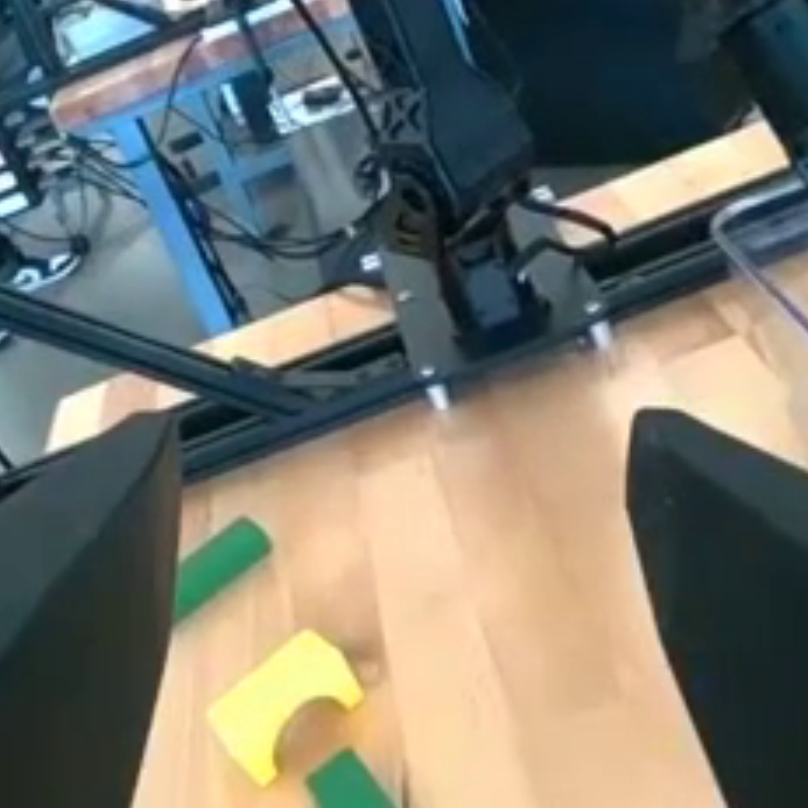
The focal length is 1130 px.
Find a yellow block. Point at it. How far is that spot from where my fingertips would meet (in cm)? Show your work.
Where the fingertips would meet: at (427, 451), depth ≈ 10.9 cm
Yellow block: at (302, 673), depth ≈ 50.2 cm
Ahead = object depth − fingertip depth = 50.2 − 10.9 = 39.3 cm
Right of the fingertips ≈ -1.7 cm
Down from the fingertips ≈ 16.6 cm
Straight-line distance = √(ahead² + right² + down²) = √(39.3² + (-1.7)² + 16.6²) = 42.7 cm
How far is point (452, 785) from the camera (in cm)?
45.3
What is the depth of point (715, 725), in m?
0.091
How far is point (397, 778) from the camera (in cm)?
46.6
